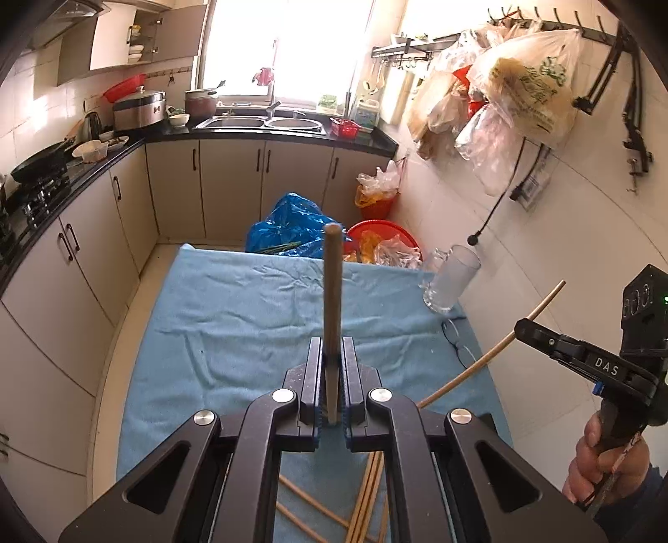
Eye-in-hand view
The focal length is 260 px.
Where along the depth axis is the surface at 476,200, counting from the camera? Measure in cm. Answer in a sentence.
Answer:
The surface at 476,200 sits about 70.3 centimetres away.
At which pixel can you see any loose chopsticks, and how far away, in cm?
Answer:
368,497, 26.3 centimetres
Does this frame include the blue-clothed tabletop? Write 1 for yes and 0 for no.
Answer:
1
Range to the surface at 515,103? Measure in cm. Answer in a sentence.
Answer:
The camera is 33.7 centimetres from the surface at 515,103.
